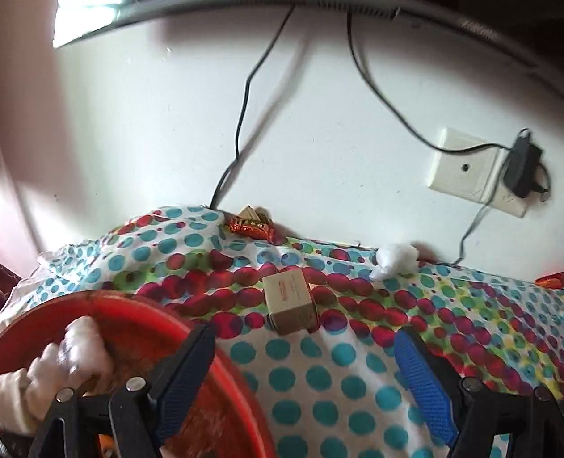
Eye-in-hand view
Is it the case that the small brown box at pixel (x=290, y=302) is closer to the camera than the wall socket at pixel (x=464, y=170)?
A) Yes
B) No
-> A
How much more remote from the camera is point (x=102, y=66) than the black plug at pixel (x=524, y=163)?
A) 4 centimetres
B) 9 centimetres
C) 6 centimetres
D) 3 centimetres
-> B
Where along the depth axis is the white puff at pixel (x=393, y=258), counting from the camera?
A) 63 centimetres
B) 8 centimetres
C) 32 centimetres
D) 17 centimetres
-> C
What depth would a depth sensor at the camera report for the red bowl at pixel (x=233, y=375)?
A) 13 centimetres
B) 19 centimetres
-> B
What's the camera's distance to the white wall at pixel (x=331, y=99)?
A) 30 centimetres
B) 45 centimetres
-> A
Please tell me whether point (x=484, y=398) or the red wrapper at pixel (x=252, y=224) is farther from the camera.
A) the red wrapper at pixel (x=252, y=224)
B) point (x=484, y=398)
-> A
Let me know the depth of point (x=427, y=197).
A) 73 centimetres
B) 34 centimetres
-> B
